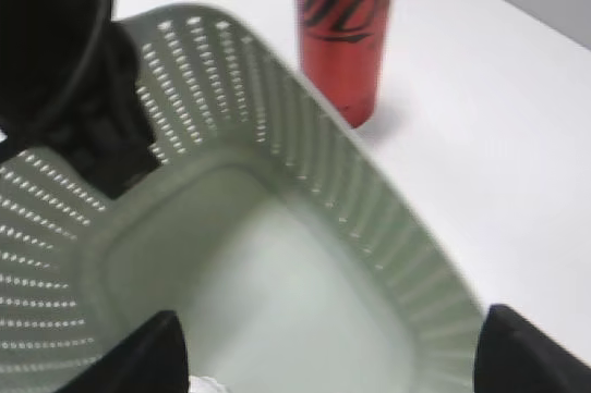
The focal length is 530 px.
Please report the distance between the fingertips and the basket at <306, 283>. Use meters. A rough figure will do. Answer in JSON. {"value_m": 0.20}
